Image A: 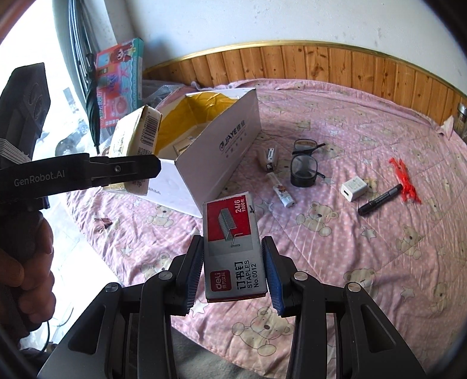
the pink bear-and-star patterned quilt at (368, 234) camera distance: 22.3 cm
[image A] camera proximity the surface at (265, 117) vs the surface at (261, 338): the surface at (261, 338)
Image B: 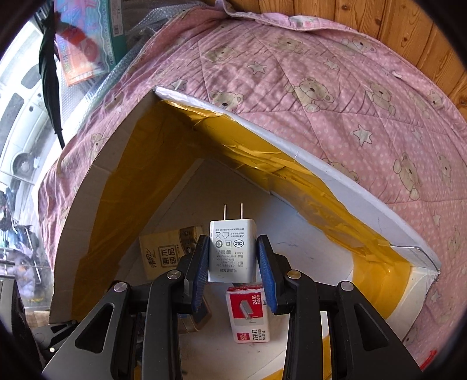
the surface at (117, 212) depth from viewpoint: 14.7 cm
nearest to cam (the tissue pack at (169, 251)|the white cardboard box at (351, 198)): the white cardboard box
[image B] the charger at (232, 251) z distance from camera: 10.9 cm
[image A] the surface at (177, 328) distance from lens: 18.8 cm
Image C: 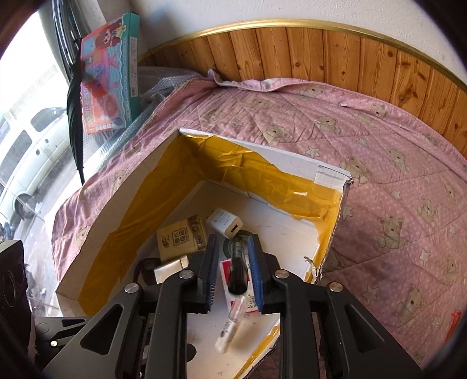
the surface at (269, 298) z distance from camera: 6.8 cm
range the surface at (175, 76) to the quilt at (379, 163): 65.4 cm
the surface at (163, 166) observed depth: 24.0 cm
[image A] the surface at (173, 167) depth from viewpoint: 23.2 cm
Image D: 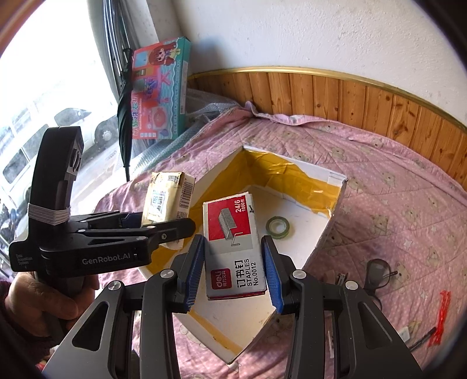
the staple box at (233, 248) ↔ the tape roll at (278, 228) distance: 25.5 cm
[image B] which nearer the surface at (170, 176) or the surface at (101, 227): the surface at (101, 227)
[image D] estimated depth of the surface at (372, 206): 32.0 cm
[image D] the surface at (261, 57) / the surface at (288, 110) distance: 23.9 cm
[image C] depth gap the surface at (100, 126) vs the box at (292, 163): 40.3 cm
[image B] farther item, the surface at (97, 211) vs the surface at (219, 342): the surface at (219, 342)
